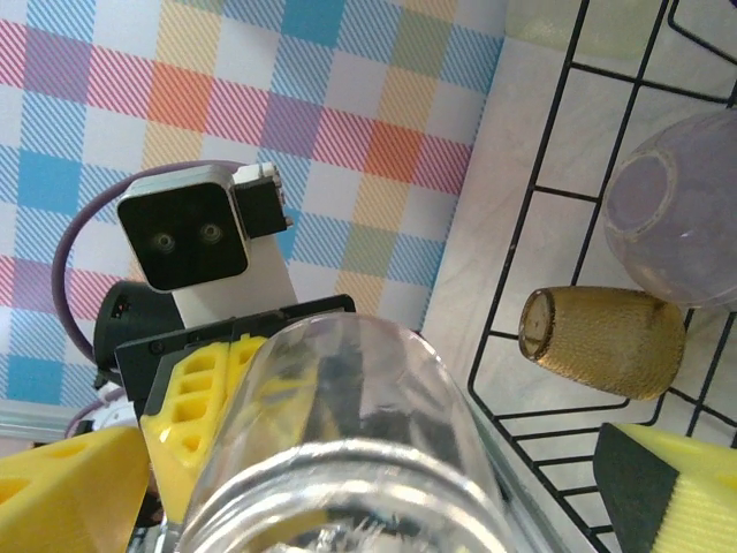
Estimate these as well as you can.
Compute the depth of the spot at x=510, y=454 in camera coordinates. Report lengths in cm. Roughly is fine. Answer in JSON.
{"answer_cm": 47}
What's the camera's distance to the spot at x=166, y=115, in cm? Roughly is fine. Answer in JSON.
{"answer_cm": 70}
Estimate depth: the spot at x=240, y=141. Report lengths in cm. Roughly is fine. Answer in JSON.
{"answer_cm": 72}
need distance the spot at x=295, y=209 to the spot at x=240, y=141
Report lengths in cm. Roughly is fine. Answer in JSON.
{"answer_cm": 14}
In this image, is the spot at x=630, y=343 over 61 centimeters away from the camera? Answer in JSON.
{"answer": false}
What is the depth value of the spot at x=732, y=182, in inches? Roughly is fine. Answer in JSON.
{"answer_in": 8}
